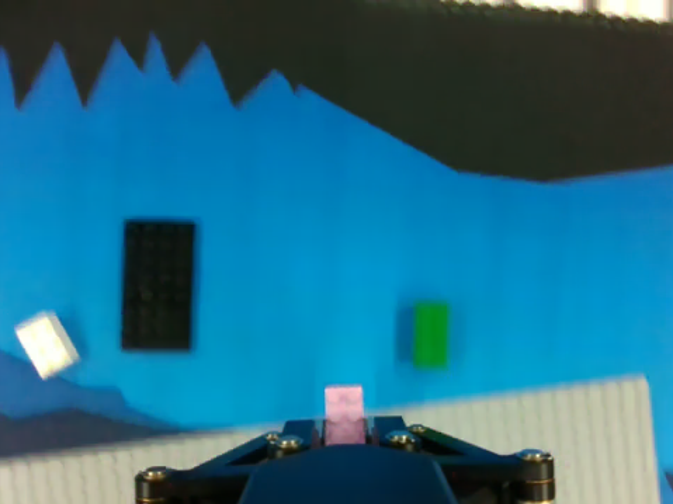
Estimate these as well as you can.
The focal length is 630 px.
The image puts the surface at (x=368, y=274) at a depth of 11.7 in.
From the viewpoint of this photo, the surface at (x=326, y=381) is 11.8 in away.
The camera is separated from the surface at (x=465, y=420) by 11.8 in.
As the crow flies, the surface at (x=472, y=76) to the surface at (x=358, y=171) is 2.7 in.
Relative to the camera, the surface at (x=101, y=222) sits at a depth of 11.7 in.
